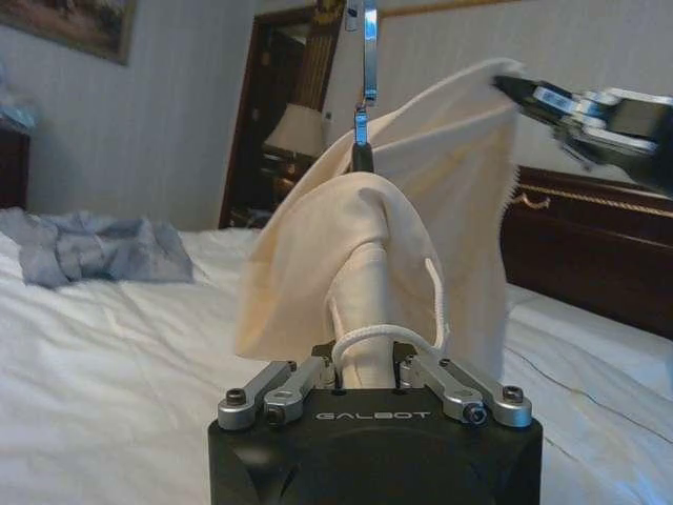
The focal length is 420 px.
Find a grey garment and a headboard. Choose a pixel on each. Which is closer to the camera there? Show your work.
Grey garment: pixel (96, 247), depth ~ 99.4 cm
Headboard: pixel (589, 254), depth ~ 169.3 cm
Comparison: 99.4 < 169.3
Closer: grey garment
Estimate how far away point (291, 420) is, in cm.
13.7
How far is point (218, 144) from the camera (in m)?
3.708
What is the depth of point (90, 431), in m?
0.528
